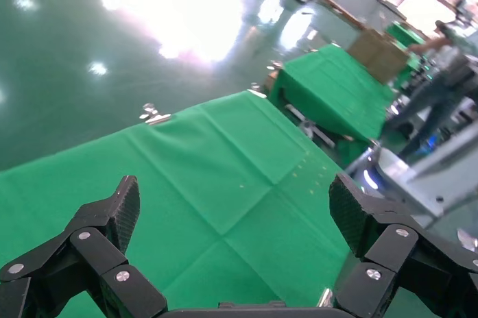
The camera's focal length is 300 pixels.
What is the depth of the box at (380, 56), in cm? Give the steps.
Physical size ≈ 39.1 cm
Endpoints: (359, 36), (398, 72)
Apparent size = √((398 - 359)² + (72 - 36)²) = 53 px
Distance from the camera = focal length · physical size / apparent size = 300 · 39.1 / 53 = 221.3 cm
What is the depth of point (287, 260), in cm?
69.4
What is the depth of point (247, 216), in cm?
71.6
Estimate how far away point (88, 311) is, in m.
0.44
